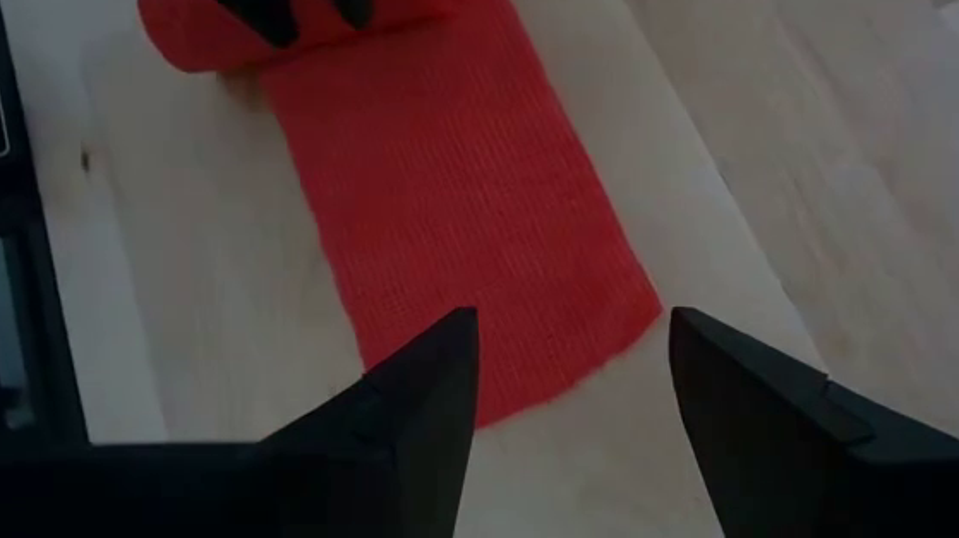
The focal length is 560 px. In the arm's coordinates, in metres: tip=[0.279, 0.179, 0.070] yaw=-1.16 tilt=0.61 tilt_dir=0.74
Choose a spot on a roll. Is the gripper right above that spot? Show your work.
Roll: pixel (304, 19)
Where the gripper would land: (607, 338)
Error right in the picture: about -0.098 m
Error up in the picture: about 0.106 m
Picture right, in the arm's axes = (cos(yaw), sin(yaw)) = (cos(-1.16), sin(-1.16)) = (0.399, -0.917)
Picture up, in the arm's axes = (-sin(yaw), cos(yaw)) = (0.917, 0.399)
Move = error right * picture right + error up * picture up = -0.098 * (0.399, -0.917) + 0.106 * (0.917, 0.399) = (0.058, 0.132) m
New position = tip + move = (0.279, 0.179) + (0.058, 0.132) = (0.337, 0.311) m
Distance to move = sqrt(0.058^2 + 0.132^2) = 0.144 m
Lined up (within 0.02 m)? 0.144 >= 0.02, so no
